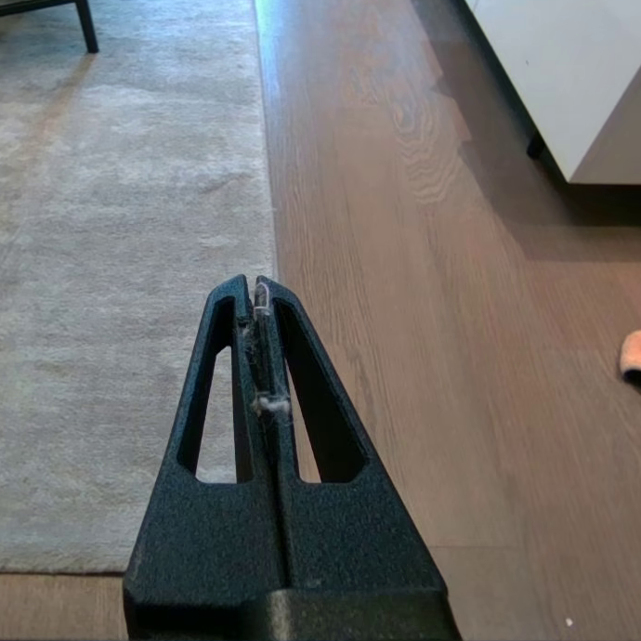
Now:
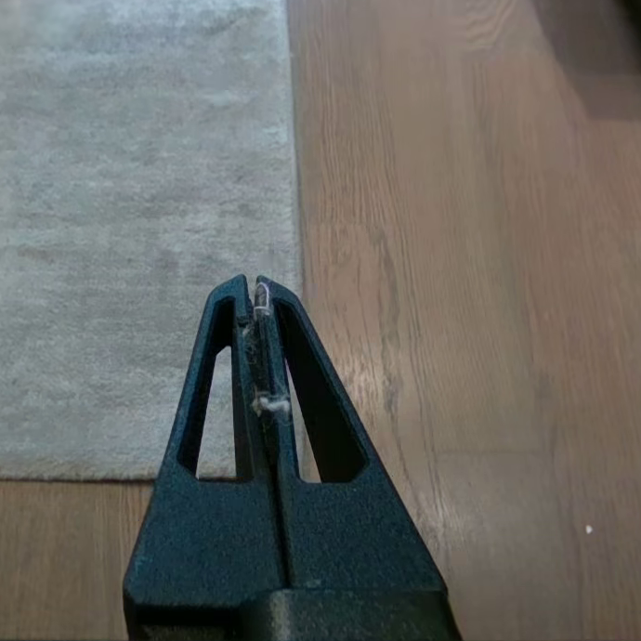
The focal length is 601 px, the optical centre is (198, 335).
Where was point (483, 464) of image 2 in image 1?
[462, 559]
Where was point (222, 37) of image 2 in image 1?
[215, 195]
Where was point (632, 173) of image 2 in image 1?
[570, 303]
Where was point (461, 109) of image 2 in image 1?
[419, 251]
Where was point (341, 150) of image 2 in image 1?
[318, 284]
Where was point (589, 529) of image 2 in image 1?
[569, 621]
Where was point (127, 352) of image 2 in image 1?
[130, 454]
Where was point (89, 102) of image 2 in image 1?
[102, 244]
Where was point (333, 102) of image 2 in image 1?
[311, 245]
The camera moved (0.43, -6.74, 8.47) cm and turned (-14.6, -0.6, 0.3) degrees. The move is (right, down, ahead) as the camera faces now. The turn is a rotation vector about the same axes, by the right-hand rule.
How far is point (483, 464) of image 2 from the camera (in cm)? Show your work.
Same point in image 1: (462, 559)
Lens distortion: small
Corrected for the turn = (462, 559) rotated by (14.6, 0.6, -0.3) degrees = (455, 396)
Parallax in y = 396 - 464 = -68 px
Pixels from centre = 396 - 335 = 61 px
Depth = (focal length * move down - pixels from centre * move ahead) / parallax = (601 * (-6.74) - 61 * 8.47) / (-68) = (-4050.74 - 516.67) / (-68) = -4567.41 / (-68) = 67.2 cm
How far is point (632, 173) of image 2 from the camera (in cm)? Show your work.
Same point in image 1: (570, 303)
Lens distortion: too large to triangulate
Depth: about 82.7 cm
